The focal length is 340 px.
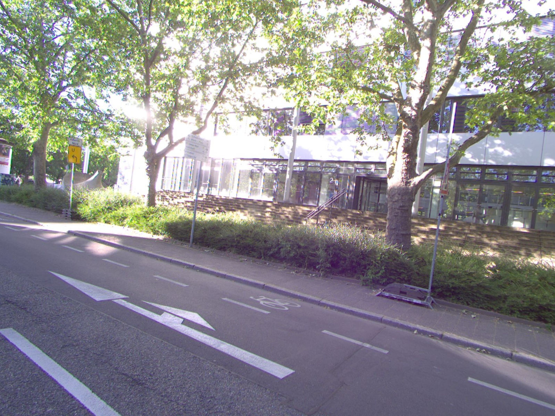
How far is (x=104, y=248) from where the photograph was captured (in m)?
10.2

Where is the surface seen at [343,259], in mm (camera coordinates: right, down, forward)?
(1681, 1252, 8619)

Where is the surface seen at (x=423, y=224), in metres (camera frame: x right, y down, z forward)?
(6.58, 0.70, 15.11)

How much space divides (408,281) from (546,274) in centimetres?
294

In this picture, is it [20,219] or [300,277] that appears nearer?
[300,277]

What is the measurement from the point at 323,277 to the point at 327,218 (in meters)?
8.88

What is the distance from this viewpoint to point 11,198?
802 inches

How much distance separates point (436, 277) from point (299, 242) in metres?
3.69

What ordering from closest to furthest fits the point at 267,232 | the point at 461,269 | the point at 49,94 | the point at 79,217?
1. the point at 461,269
2. the point at 267,232
3. the point at 79,217
4. the point at 49,94

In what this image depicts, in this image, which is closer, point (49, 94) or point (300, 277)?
point (300, 277)

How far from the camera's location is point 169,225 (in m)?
12.5

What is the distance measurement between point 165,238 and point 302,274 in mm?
5955

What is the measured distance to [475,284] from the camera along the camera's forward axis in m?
6.98

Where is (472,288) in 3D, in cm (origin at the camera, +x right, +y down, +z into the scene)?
(416, 166, 708)

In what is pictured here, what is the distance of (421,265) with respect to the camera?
322 inches

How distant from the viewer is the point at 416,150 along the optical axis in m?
8.54

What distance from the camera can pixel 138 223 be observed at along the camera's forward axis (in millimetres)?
13343

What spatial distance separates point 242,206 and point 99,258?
41.3ft

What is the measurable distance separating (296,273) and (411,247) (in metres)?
3.04

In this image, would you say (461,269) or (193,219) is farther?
(193,219)

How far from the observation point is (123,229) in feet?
45.5

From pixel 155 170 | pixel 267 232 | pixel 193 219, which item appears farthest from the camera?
pixel 155 170

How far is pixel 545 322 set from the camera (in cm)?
632
